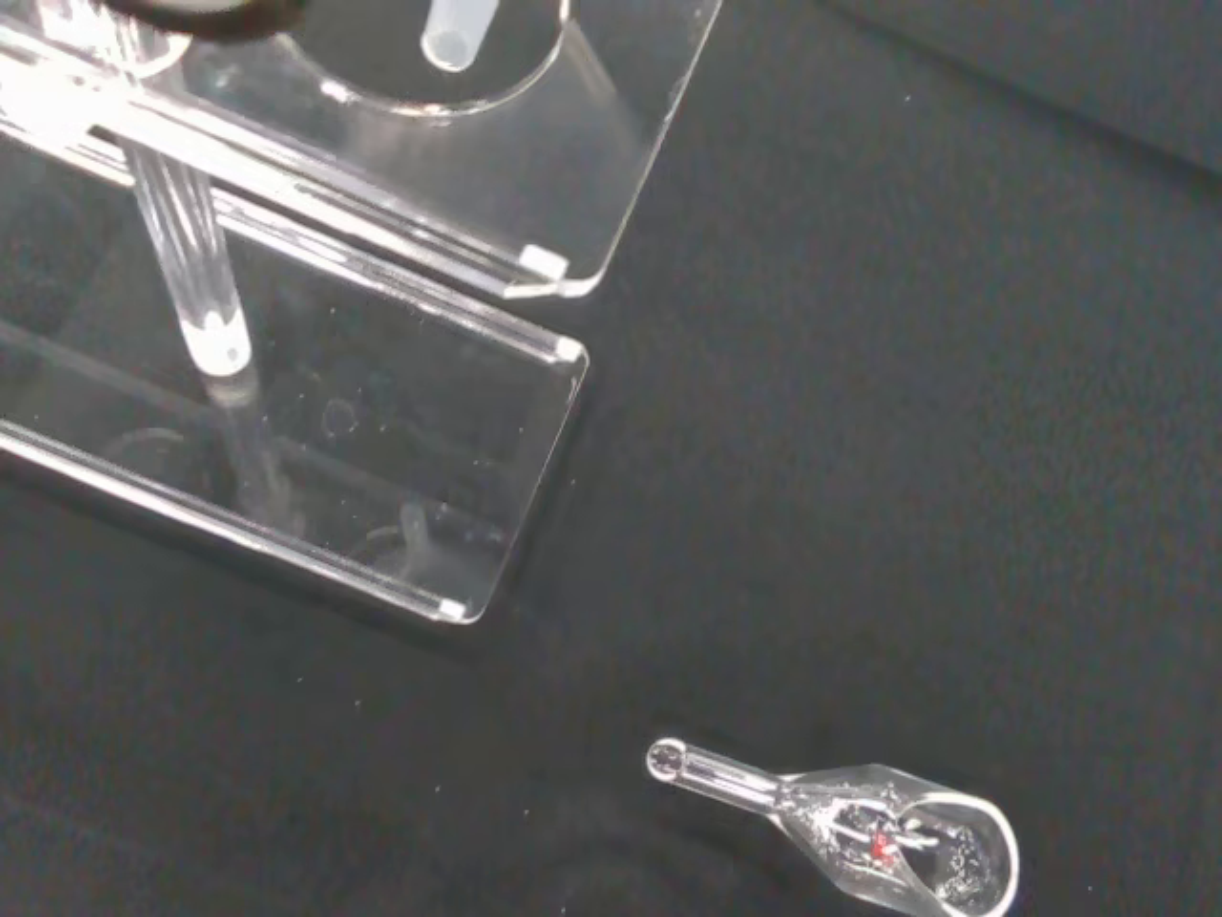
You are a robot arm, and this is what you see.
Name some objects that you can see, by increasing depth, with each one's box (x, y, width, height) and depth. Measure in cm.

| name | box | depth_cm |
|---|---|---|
| clear glass flask | [645, 739, 375, 178] | 32.9 |
| clear acrylic rack | [0, 0, 718, 623] | 35.6 |

